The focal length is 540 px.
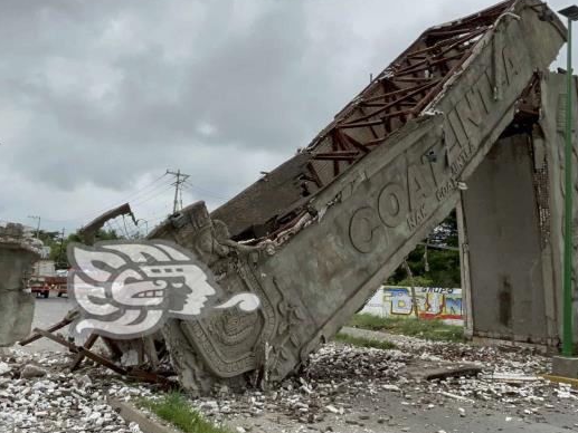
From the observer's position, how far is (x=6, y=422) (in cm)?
512

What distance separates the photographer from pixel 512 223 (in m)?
11.9

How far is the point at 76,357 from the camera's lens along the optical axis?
7.64 m

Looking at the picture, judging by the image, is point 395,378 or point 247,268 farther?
point 395,378

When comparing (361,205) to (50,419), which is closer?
(50,419)

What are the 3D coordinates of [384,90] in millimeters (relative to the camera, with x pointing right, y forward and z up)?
(1957, 11364, 2595)

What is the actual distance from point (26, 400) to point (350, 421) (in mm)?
3635

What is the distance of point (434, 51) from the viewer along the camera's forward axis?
1163 cm

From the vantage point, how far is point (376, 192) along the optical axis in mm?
8043

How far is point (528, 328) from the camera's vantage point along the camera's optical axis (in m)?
11.6

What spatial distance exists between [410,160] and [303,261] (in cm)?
256

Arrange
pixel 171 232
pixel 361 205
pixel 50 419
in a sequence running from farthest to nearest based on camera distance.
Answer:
pixel 361 205
pixel 171 232
pixel 50 419

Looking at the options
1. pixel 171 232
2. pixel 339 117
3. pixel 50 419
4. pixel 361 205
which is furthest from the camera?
pixel 339 117

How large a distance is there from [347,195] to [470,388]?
125 inches

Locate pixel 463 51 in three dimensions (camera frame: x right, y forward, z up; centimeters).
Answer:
(338, 1079, 320)

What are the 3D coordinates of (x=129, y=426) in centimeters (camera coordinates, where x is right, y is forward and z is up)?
(-161, 526, -212)

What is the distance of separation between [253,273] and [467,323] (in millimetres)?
7645

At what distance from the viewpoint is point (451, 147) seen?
364 inches

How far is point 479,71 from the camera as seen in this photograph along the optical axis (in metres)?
9.77

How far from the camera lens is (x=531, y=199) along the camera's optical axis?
11.6m

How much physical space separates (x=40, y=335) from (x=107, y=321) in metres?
1.11

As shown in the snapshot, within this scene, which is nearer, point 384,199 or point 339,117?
point 384,199

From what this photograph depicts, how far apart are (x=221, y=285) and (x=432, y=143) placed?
170 inches
